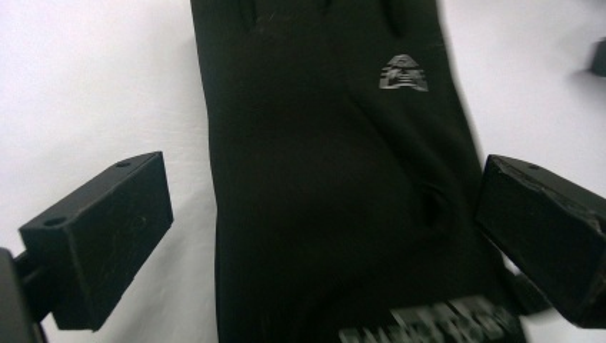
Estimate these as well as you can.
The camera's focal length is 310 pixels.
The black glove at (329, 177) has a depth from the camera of 9.5 cm.
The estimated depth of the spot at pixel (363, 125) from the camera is 10.4 cm.
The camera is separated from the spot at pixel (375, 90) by 11.0 cm.
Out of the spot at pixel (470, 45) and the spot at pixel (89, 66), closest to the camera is the spot at pixel (89, 66).
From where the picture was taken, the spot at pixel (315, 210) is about 9.1 cm away.
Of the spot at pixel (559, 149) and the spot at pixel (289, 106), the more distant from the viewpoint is the spot at pixel (559, 149).
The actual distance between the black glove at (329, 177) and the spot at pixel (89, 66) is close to 11.2 cm.
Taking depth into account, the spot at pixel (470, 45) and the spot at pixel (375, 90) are 8.4 cm apart.
